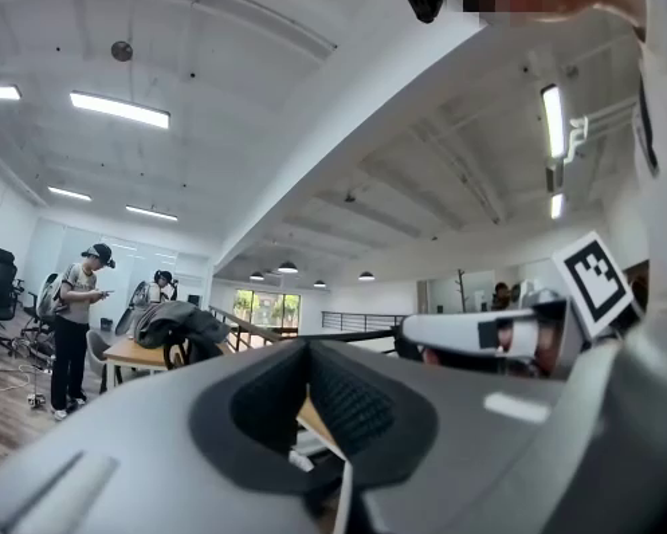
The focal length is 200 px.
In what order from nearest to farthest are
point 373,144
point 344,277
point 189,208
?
point 373,144, point 189,208, point 344,277

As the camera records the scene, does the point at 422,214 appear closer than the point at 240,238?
No

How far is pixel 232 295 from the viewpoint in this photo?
6876 mm

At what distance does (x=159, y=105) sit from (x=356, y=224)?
208.96 inches

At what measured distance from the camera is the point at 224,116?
81.45 inches

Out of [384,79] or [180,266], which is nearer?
[384,79]

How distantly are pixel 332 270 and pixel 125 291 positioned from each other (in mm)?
7068

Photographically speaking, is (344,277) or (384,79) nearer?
(384,79)

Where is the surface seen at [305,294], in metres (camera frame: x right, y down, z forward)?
(-1.089, 1.097, 7.923)

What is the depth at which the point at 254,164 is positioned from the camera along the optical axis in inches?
119.26

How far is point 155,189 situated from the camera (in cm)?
357.3

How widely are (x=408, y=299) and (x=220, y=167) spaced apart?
7132mm

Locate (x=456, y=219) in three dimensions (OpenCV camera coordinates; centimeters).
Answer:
(352.8, -125.6, 531.5)

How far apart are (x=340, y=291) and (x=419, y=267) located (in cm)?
318.1

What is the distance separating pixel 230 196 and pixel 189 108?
2.504 meters

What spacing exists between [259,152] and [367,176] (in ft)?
6.513

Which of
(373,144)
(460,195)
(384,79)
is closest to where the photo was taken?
(384,79)

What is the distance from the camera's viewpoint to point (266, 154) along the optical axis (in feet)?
8.115

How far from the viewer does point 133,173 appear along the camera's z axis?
2864 millimetres

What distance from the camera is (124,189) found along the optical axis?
3277 mm

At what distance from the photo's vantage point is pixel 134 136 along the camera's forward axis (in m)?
1.962

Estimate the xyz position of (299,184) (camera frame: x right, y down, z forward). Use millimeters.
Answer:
(-246, -627, 1436)

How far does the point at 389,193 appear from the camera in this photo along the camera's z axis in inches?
170.17
